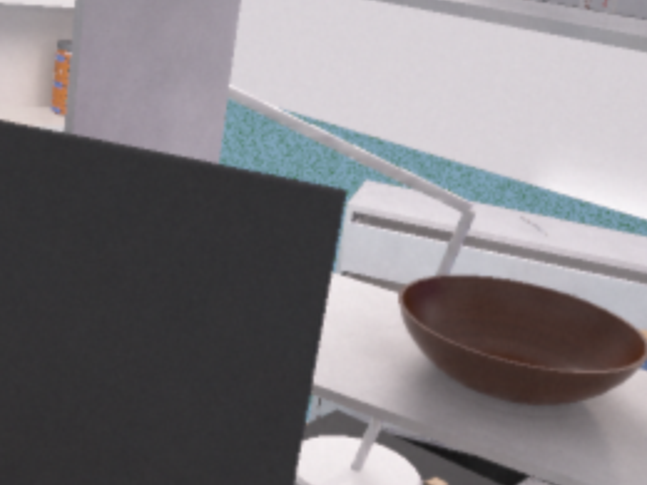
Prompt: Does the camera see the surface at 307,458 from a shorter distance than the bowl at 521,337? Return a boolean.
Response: false

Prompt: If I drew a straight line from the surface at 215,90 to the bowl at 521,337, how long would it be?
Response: ~322 mm

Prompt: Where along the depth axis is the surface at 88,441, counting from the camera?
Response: ~514 mm

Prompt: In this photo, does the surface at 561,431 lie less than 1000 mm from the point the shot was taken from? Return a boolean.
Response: true

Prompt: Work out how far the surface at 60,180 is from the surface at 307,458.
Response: ~746 mm

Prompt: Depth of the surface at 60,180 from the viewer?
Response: ~483 mm

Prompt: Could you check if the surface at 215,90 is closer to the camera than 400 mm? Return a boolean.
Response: false

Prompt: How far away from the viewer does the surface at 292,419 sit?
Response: ~491 mm

